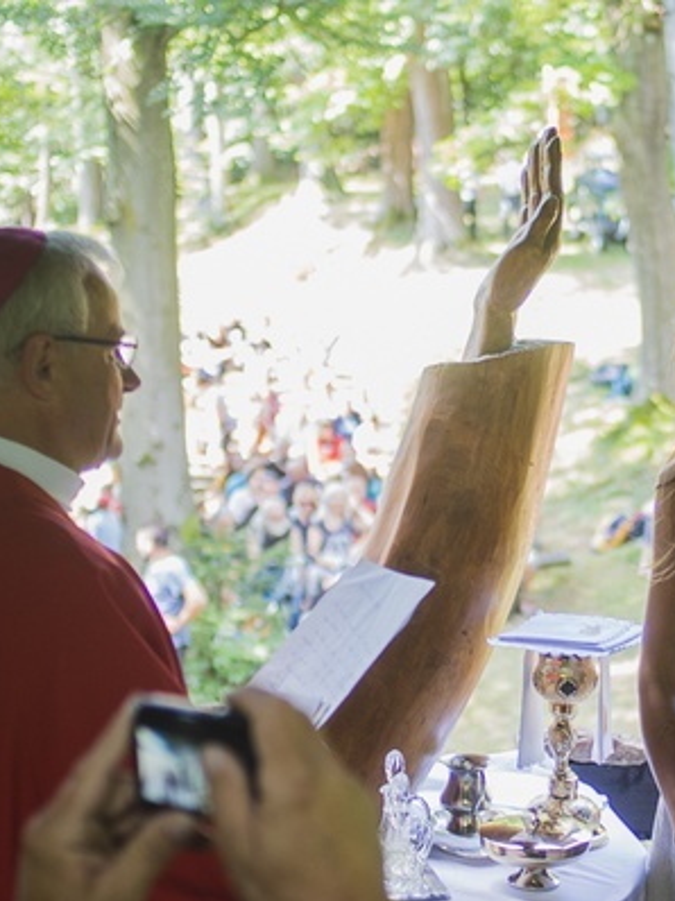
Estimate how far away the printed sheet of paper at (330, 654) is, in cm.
215.2
